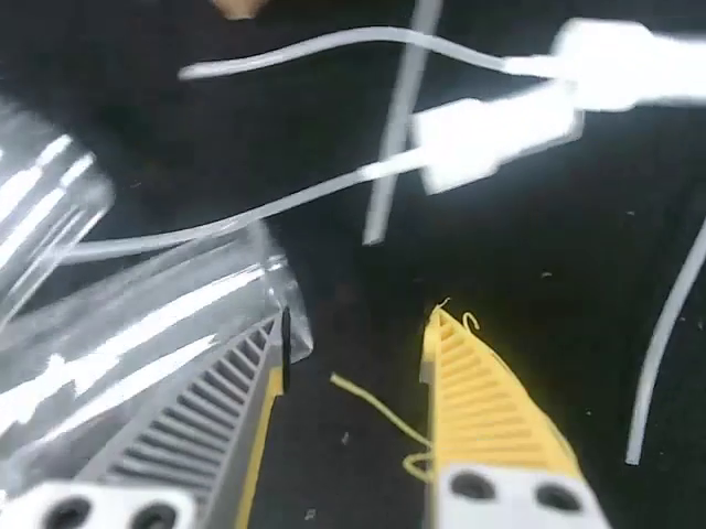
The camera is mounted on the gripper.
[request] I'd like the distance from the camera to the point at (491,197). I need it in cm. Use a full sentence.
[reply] The distance from the camera to the point at (491,197) is 15.7 cm.
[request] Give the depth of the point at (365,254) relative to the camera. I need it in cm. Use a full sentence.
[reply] The point at (365,254) lies at roughly 16.2 cm from the camera.
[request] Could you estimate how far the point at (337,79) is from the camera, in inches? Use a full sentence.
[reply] The range from the camera to the point at (337,79) is 6.3 in.
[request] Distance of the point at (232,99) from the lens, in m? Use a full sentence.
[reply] The camera sees the point at (232,99) at a depth of 0.164 m.
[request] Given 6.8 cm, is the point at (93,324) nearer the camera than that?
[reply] no
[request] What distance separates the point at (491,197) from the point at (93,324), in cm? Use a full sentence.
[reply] The vector from the point at (491,197) to the point at (93,324) has a length of 13.8 cm.
